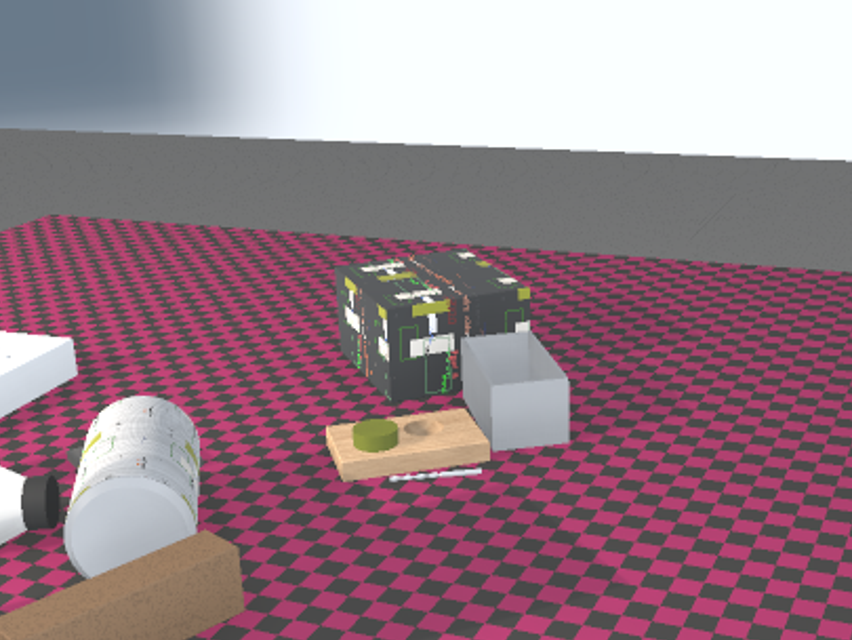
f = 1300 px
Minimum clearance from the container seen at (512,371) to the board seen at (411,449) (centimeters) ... 0.5 centimetres
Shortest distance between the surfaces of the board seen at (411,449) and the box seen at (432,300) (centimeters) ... 5.6 centimetres
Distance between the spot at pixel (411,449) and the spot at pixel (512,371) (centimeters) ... 13.9 centimetres
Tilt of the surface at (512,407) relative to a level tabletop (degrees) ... 90 deg
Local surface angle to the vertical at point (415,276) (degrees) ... 90 deg
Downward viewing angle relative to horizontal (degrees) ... 18 deg
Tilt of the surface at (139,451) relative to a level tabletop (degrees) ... 11 deg
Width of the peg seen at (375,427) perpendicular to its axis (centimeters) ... 2.9 centimetres
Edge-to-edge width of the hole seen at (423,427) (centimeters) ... 2.6 centimetres
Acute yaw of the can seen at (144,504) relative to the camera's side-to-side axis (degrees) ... 81 deg
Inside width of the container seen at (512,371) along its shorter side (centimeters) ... 4.5 centimetres
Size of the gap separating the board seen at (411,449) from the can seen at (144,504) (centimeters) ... 8.4 centimetres
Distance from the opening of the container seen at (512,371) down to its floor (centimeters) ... 4.2 centimetres
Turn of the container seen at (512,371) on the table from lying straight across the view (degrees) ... 80 deg
